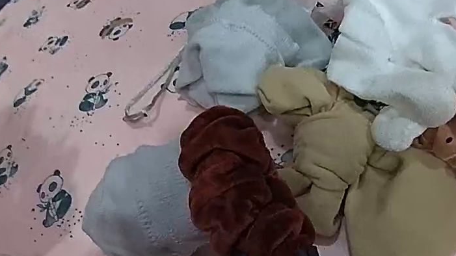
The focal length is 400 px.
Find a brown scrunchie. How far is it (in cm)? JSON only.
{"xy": [241, 203], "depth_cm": 12.4}
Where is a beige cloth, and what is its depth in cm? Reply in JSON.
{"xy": [331, 127], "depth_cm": 16.1}
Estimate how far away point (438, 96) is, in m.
0.13
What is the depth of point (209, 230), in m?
0.13
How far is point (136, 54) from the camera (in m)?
0.27
